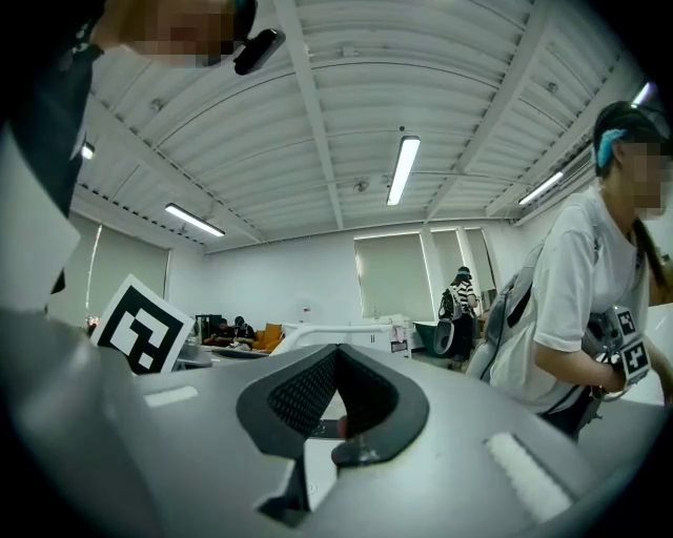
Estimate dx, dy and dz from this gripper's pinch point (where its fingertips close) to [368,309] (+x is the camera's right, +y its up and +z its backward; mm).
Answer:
(587, -793, -2917)

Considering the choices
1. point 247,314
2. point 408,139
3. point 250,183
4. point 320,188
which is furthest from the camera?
point 247,314

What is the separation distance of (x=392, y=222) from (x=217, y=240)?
410.9 centimetres

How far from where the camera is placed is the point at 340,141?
1.447 metres

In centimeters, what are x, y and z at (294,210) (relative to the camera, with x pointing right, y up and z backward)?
(-78.1, 99.1, -267.2)

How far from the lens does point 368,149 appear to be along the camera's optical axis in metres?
1.575

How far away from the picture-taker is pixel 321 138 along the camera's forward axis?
4.057 ft

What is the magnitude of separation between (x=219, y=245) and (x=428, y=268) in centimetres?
492.5

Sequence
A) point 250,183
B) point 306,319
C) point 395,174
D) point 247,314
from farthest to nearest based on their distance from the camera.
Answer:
point 247,314 → point 306,319 → point 250,183 → point 395,174

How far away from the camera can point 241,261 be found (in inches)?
136.21

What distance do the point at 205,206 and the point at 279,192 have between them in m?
1.145

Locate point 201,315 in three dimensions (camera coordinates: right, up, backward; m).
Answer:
(-3.007, -1.080, -2.742)

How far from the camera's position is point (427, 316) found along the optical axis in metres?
2.883

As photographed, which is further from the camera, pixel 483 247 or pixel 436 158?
pixel 483 247

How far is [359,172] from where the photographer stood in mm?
1944

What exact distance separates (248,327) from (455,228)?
16.085 feet

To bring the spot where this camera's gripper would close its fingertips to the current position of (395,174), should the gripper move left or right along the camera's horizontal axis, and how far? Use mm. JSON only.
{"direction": "right", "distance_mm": 657}

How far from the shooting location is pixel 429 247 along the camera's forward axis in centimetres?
309.5

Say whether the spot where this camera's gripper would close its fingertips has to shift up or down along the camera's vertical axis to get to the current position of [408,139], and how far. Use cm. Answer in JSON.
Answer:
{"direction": "up", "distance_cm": 120.8}

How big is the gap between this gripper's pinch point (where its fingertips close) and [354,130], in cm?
189.3

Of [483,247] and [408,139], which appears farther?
[483,247]

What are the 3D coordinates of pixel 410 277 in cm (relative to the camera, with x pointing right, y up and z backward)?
(146.7, -23.6, -308.3)

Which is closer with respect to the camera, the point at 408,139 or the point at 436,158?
the point at 408,139

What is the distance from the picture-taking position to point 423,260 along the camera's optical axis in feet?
10.259

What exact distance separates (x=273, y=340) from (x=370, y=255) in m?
2.585

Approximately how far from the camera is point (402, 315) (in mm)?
2659

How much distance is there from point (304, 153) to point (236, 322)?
311.8 cm
